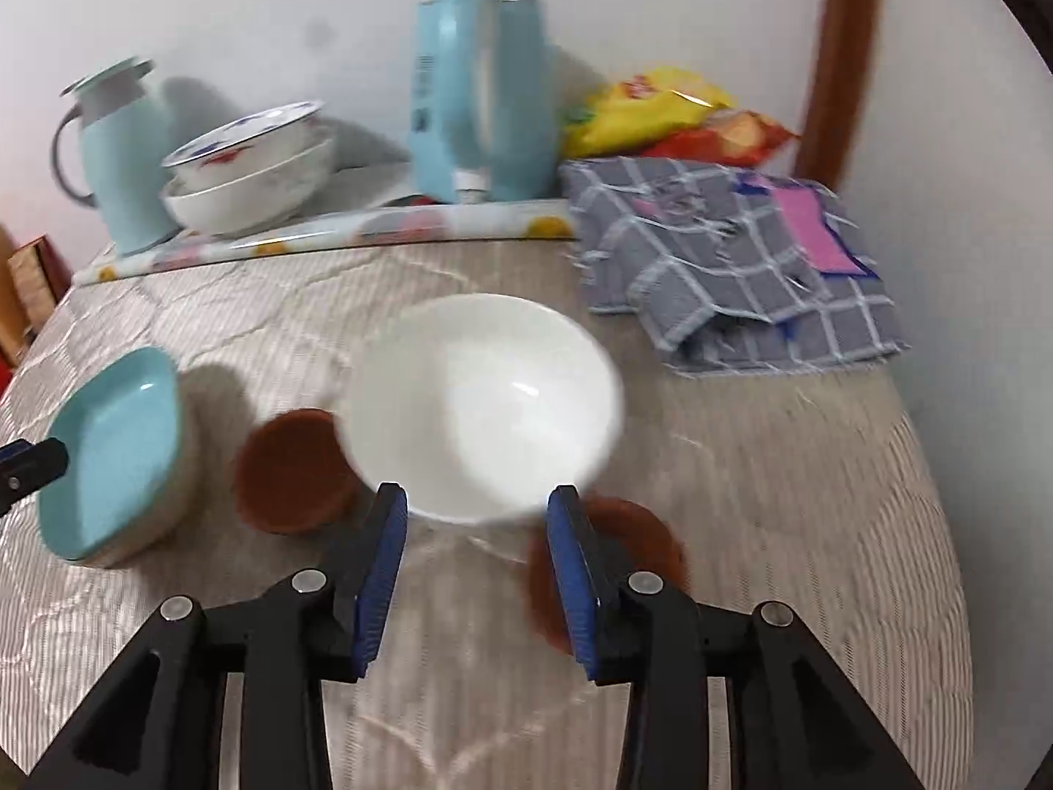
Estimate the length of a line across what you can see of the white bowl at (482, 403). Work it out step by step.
Real size ~ 12.1 cm
Edge pixels: (348, 386), (618, 434)
Apparent size = sqrt((618 - 348)**2 + (434 - 386)**2) = 274 px
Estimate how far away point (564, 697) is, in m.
0.161
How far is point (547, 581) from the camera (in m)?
0.173
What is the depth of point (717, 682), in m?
0.151
